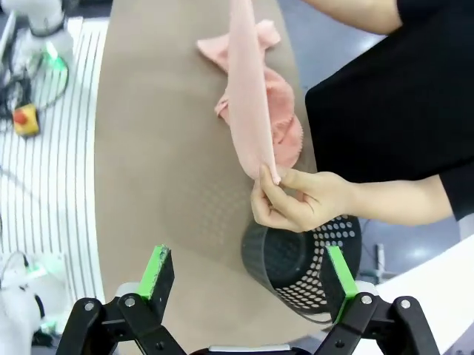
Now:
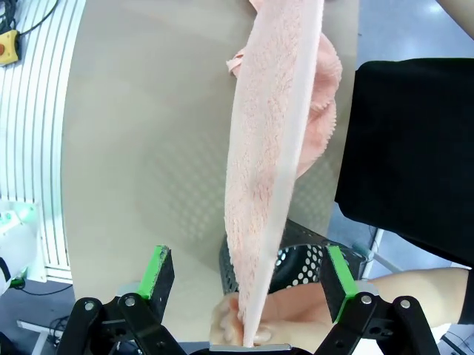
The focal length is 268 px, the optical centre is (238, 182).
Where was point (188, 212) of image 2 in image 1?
[207, 223]
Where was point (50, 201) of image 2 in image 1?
[78, 251]
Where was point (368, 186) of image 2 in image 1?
[342, 170]
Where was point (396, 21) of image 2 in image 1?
[332, 64]
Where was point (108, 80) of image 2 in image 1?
[127, 130]
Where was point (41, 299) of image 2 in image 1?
out of view
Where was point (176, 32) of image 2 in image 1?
[171, 91]
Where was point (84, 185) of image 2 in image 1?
[116, 214]
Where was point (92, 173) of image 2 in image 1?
[123, 202]
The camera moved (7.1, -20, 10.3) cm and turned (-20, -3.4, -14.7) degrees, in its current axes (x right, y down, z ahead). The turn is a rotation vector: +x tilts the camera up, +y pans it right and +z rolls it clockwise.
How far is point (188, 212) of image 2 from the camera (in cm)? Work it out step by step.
Match in image 1: (207, 223)
Lens distortion: small
With the camera's turn undone = (207, 223) rotated by (20, 3.4, 14.7) degrees = (225, 122)
Parallax in y = 122 - 212 = -90 px
Pixels from centre = 122 - 182 = -60 px
Depth = (focal length · move down - pixels from centre · move ahead) / parallax = (268 · (-20) - (-60) · 10.3) / (-90) = (-5360 - (-618)) / (-90) = -4742 / (-90) = 52.7 cm
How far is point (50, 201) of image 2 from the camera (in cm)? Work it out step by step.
Match in image 1: (78, 251)
Lens distortion: too large to triangulate
Depth ≈ 57.1 cm
